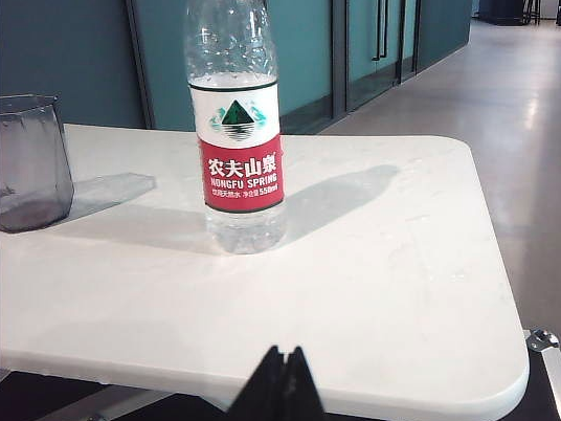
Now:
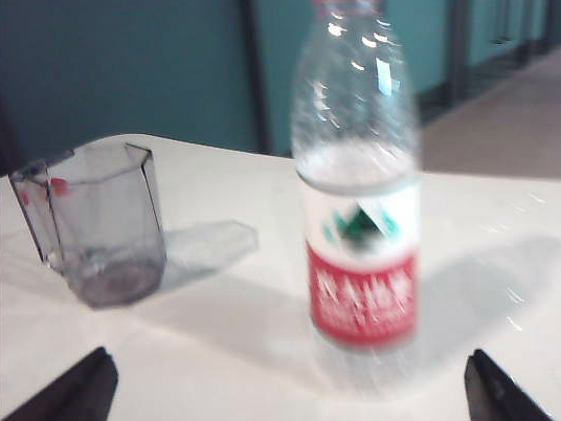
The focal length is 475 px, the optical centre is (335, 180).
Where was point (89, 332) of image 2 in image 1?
[10, 244]
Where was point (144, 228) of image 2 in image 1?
[57, 157]
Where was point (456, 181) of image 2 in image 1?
[324, 139]
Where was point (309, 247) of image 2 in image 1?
[200, 140]
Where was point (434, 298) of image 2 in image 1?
[302, 203]
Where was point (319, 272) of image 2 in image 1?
[209, 157]
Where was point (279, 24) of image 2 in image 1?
[163, 34]
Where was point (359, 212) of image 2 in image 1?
[236, 105]
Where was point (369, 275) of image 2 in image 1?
[245, 153]
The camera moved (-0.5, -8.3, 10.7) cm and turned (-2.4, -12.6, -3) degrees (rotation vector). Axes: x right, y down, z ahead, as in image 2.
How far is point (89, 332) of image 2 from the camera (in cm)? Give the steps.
Same point in image 1: (10, 244)
Lens distortion: small
With the camera's turn undone = (10, 244) rotated by (2.4, 12.6, 3) degrees = (144, 205)
Disparity in y = 205 - 332 = -127 px
Pixels from centre = 205 - 180 = 25 px
Depth = (focal length * move down - pixels from centre * move ahead) / disparity = (475 * (-8.3) - 25 * 10.7) / (-127) = (-3942.5 - 267.5) / (-127) = -4210 / (-127) = 33.1 cm
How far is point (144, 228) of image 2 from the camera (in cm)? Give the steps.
Same point in image 1: (57, 157)
Lens distortion: small
With the camera's turn undone = (57, 157) rotated by (2.4, 12.6, 3) degrees = (184, 129)
Disparity in y = 129 - 228 = -99 px
Pixels from centre = 129 - 180 = -51 px
Depth = (focal length * move down - pixels from centre * move ahead) / disparity = (475 * (-8.3) - (-51) * 10.7) / (-99) = (-3942.5 - (-545.7)) / (-99) = -3396.8 / (-99) = 34.3 cm
